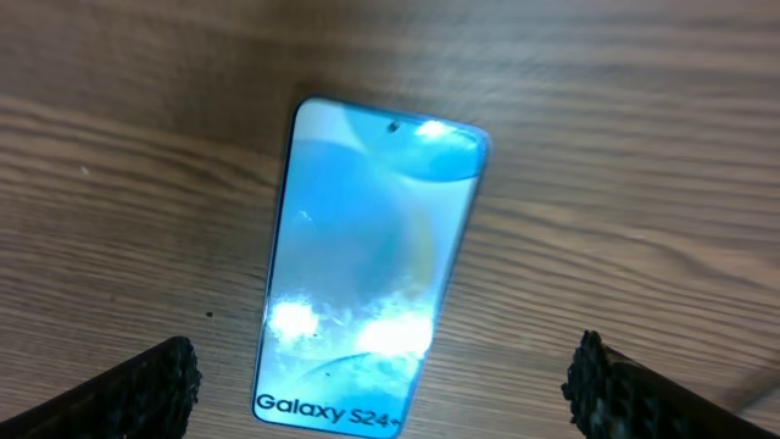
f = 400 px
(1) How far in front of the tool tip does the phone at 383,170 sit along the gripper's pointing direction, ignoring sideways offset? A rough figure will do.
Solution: 3 inches.
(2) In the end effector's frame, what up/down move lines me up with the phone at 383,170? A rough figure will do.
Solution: 1 inch up.
